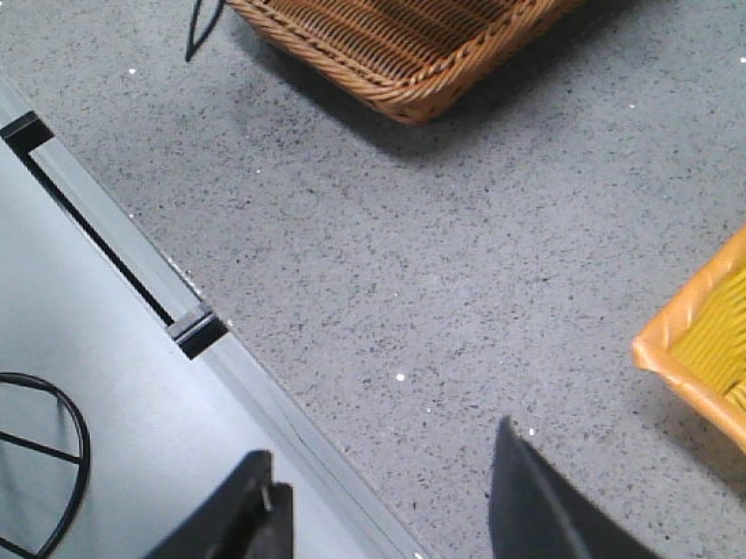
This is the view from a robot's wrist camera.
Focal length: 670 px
whats the distance to the yellow basket at [707, 340] from the gripper fingers
Roughly is fine. Tell me briefly.
Answer: The gap between the jaw tips and the yellow basket at [707, 340] is about 0.22 m.
